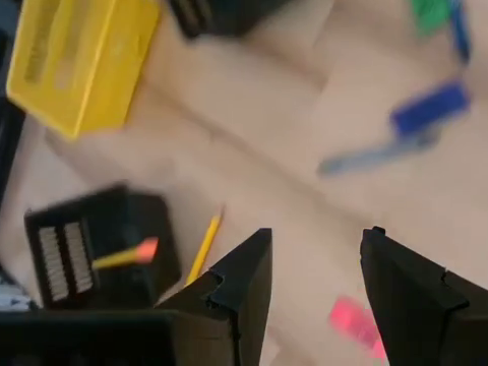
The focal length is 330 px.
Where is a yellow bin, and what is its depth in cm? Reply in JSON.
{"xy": [82, 37], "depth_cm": 34.7}
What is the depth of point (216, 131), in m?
0.299
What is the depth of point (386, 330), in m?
0.086
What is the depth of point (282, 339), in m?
0.288
